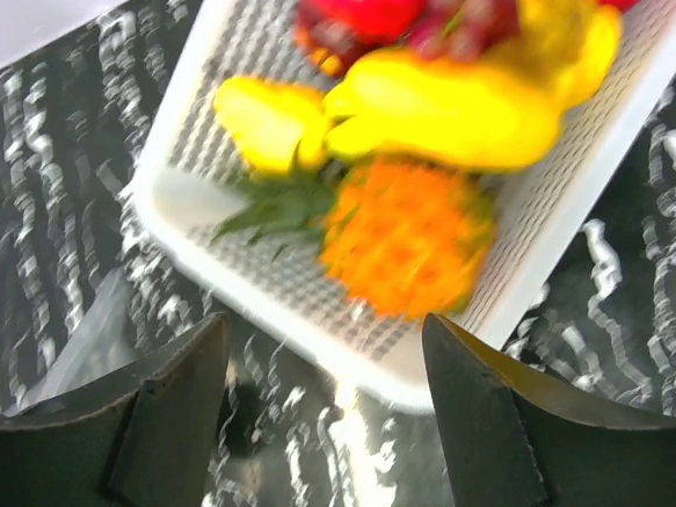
measured depth of the spot at pixel (623, 368):
30.4 cm.
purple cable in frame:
0.
pixel of the orange pineapple:
(407, 239)
